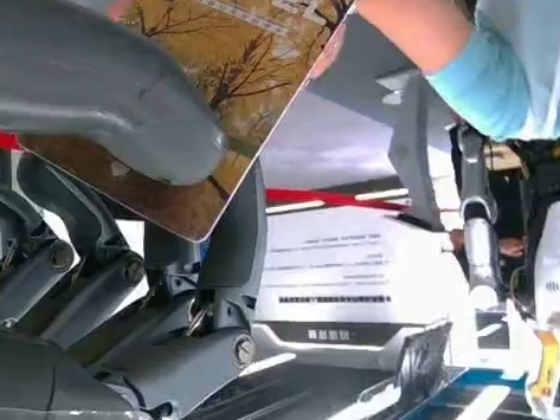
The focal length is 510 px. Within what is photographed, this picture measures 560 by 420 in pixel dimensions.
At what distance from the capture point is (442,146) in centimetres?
345.0

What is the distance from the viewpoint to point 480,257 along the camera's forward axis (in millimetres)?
1747

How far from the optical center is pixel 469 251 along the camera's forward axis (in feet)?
5.80

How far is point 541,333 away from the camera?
155.4 centimetres

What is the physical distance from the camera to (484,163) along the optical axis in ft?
5.76

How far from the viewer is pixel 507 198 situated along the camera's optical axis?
1752mm

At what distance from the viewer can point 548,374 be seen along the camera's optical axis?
59.32 inches

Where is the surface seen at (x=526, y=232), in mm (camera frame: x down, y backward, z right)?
(72, -1660, 739)

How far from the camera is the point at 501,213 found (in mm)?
1762

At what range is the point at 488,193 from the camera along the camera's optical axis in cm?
174.8
